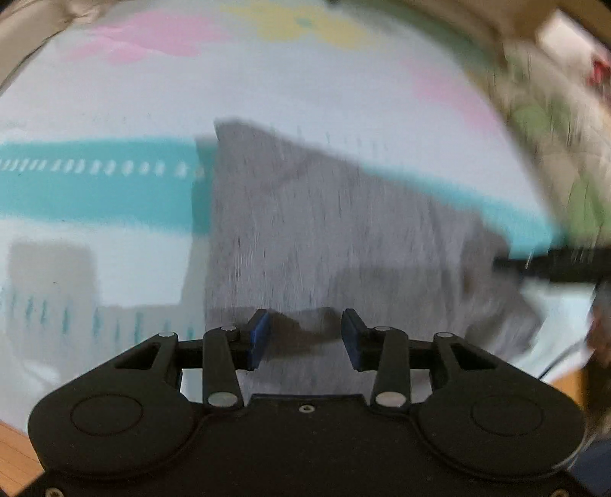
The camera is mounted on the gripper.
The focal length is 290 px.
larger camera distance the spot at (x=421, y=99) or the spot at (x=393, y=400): spot at (x=421, y=99)
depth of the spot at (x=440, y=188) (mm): 362
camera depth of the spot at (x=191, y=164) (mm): 256
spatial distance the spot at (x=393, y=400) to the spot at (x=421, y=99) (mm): 559
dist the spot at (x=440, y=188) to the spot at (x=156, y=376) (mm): 393
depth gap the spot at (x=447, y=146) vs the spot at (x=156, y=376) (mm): 349
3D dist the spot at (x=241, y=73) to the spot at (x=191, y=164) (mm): 184
